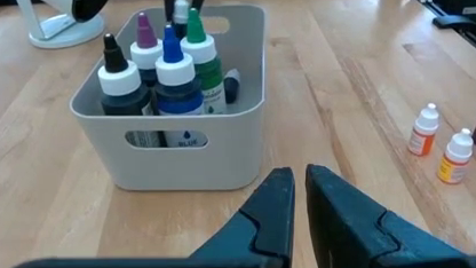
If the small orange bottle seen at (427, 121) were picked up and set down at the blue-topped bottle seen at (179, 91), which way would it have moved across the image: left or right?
left
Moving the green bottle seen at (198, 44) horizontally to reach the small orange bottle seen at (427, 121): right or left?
right
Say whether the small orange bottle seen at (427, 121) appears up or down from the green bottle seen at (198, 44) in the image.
down
